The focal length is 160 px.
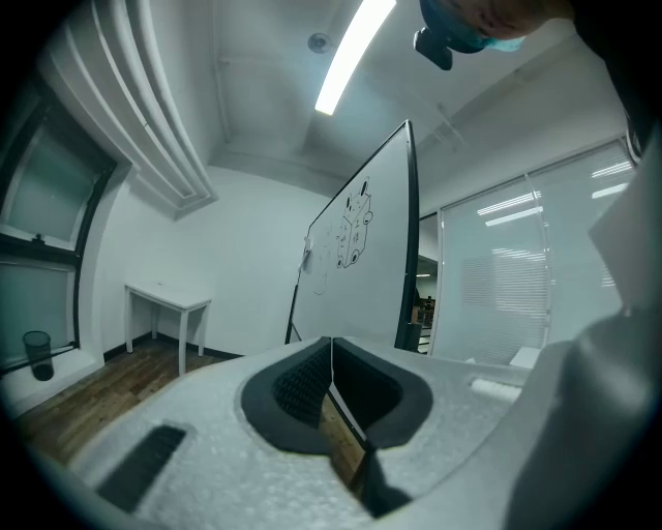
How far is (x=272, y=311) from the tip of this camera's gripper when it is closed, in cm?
200.2

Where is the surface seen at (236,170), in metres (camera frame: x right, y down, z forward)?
(-1.428, -1.395, 1.940)

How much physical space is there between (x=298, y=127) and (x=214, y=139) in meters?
1.274

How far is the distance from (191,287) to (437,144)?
4.065m

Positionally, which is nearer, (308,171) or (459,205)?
(459,205)

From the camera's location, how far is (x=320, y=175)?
94.50 inches

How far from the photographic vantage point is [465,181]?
144.4cm

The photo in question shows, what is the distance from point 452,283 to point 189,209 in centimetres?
338.4

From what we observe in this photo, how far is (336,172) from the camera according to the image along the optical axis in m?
2.508

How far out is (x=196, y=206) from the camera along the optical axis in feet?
5.440

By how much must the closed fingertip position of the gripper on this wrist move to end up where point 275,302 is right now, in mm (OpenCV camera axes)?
(-718, 458, 1790)

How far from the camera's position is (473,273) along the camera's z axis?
1274 mm

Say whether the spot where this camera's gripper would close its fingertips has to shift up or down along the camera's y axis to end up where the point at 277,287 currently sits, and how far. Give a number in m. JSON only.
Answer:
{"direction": "down", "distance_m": 0.261}

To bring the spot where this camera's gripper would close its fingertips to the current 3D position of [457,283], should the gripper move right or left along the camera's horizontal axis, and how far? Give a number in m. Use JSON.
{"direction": "right", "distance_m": 1.357}

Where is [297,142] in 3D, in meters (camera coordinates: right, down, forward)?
(-0.556, -1.981, 2.166)

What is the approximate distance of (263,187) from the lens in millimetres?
2005

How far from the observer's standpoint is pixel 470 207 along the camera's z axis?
1.385 m

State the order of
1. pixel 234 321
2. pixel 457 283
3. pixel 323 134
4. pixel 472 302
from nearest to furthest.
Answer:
pixel 472 302, pixel 457 283, pixel 234 321, pixel 323 134

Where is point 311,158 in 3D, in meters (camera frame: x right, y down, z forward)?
(-0.333, -1.787, 2.388)

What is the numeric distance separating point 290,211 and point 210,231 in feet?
3.616

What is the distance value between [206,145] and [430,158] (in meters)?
3.364

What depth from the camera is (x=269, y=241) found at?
1956 mm

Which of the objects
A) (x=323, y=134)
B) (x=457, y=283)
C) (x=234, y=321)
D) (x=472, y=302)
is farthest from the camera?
(x=323, y=134)

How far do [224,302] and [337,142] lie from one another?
2.911 m

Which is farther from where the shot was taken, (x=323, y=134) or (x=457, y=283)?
(x=323, y=134)

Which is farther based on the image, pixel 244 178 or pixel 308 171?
pixel 308 171

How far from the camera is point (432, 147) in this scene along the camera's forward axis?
1.928 m
